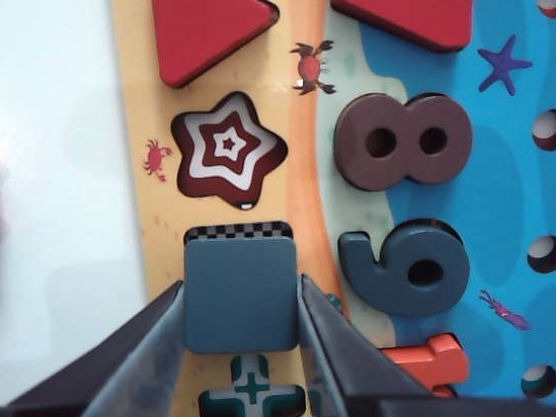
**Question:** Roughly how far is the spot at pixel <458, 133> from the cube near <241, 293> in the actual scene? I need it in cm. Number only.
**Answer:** 7.5

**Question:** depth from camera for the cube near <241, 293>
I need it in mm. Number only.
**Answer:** 127

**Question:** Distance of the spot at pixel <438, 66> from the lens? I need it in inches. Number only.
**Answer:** 5.2

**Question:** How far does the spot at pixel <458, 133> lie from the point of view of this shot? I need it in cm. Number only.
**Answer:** 13.0

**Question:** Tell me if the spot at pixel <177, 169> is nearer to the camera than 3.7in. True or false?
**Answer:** false

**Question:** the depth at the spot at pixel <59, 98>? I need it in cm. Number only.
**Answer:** 12.9

